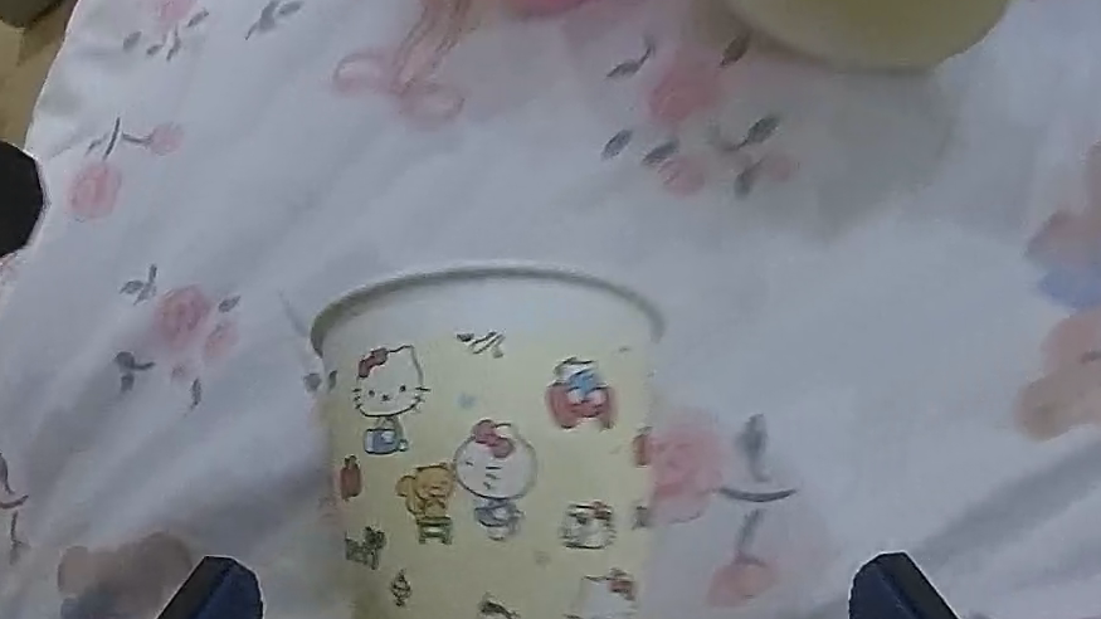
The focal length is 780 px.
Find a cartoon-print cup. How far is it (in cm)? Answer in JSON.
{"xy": [493, 502], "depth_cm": 11.8}
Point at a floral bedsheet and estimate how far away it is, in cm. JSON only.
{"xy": [1028, 320], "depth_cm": 14.8}
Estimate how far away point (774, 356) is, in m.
0.17
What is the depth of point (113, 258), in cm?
22.3
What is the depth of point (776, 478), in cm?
16.1
